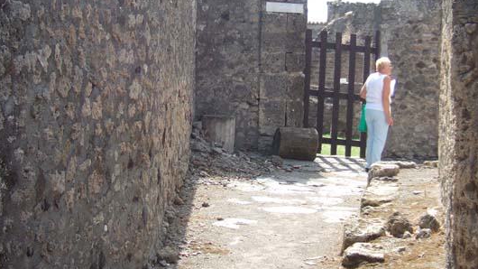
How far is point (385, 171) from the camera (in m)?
9.305
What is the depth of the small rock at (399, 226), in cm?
648.0
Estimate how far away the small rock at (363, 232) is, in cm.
653.1
